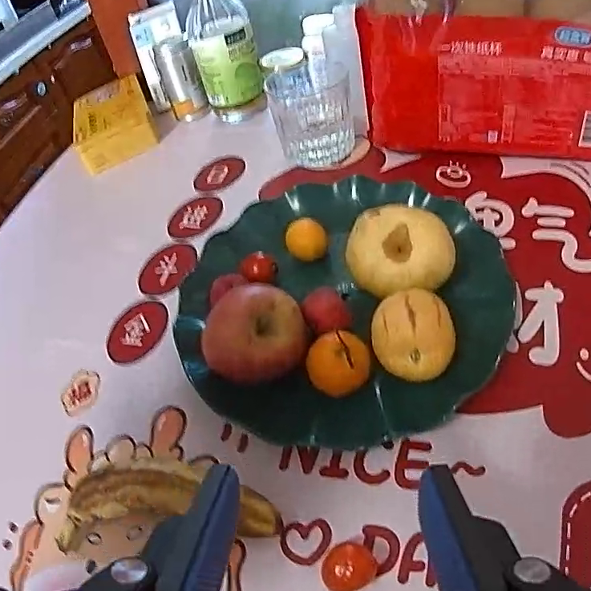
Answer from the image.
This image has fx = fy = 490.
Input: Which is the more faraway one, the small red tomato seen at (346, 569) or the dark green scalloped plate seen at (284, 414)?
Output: The dark green scalloped plate.
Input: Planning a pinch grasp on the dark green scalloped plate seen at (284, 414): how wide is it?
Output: 9.3 inches.
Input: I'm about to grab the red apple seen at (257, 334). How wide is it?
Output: 2.6 inches.
